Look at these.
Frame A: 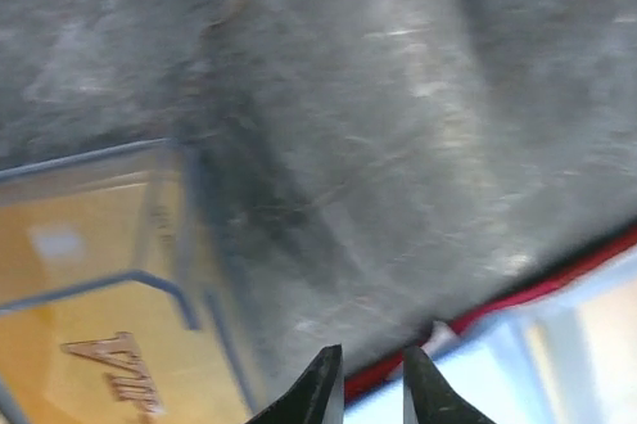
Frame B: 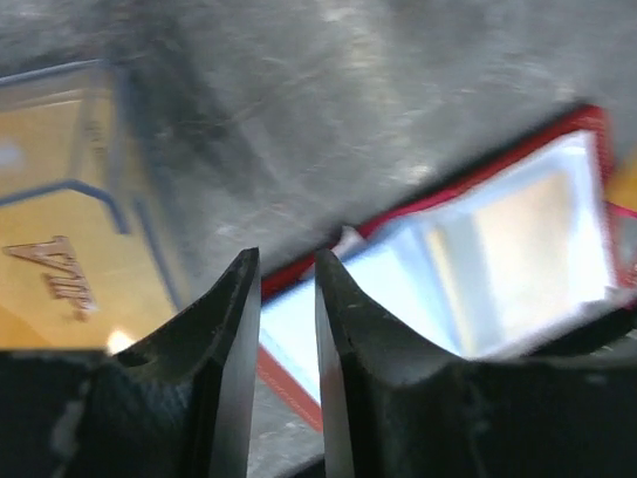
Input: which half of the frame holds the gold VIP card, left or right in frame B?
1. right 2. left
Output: 2.
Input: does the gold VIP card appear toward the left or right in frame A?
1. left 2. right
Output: 1.
